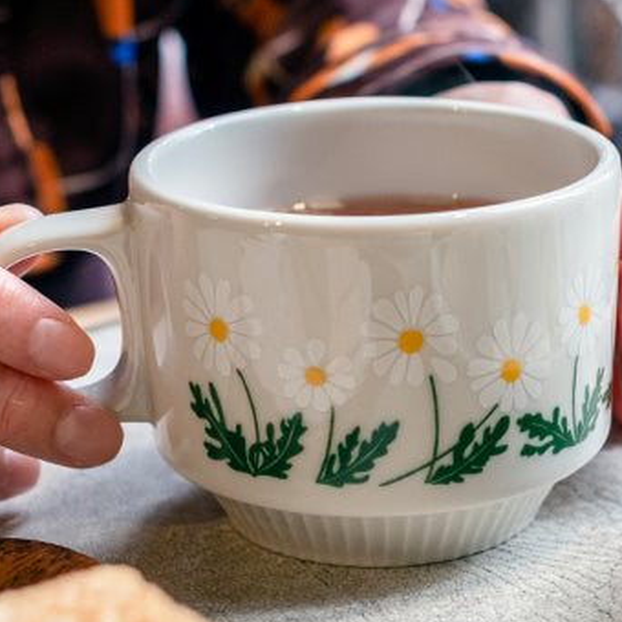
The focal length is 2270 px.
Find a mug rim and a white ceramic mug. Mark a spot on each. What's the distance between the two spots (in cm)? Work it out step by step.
Mug rim: at (375, 222), depth ≈ 37.7 cm
White ceramic mug: at (363, 319), depth ≈ 38.1 cm
Difference across the image ≈ 1.6 cm
Depth difference = 38.1 − 37.7 = 0.4 cm
Distance = √(difference across the image² + depth difference²) = √(1.6² + 0.4²) = 1.6 cm
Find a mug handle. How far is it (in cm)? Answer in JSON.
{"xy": [119, 260], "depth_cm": 40.8}
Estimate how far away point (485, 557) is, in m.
0.41
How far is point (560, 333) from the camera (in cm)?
39.4
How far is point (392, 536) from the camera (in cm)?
40.4
